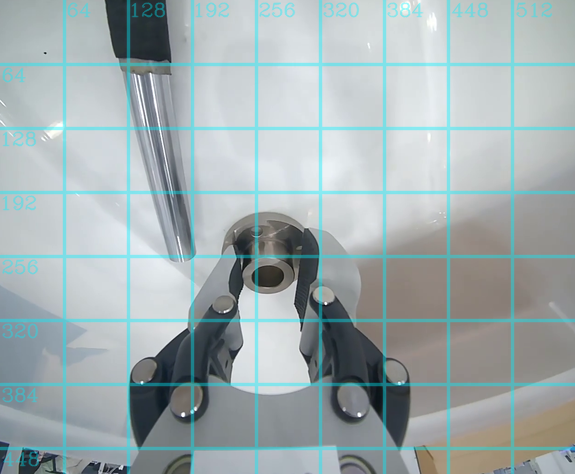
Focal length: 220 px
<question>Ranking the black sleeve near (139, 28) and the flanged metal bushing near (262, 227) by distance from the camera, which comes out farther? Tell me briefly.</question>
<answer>The flanged metal bushing is the more distant one.</answer>
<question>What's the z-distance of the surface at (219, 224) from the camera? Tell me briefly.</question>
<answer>Around 5.4 inches.</answer>
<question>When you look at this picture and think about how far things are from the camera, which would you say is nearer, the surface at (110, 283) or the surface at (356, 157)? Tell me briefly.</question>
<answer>That would be the surface at (356, 157).</answer>
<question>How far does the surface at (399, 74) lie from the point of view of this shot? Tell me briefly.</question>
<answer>Somewhere near 3.8 inches.</answer>
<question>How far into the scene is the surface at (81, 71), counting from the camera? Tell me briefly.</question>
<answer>Maybe 3.3 inches.</answer>
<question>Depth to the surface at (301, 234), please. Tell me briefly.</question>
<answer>5.3 inches, roughly.</answer>
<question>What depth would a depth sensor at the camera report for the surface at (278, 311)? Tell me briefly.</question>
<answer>Somewhere near 7.3 inches.</answer>
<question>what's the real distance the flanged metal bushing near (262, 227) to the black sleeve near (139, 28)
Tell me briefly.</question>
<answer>About 3.9 inches.</answer>
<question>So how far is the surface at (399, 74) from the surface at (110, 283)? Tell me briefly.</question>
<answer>Straight line: 8.7 inches.</answer>
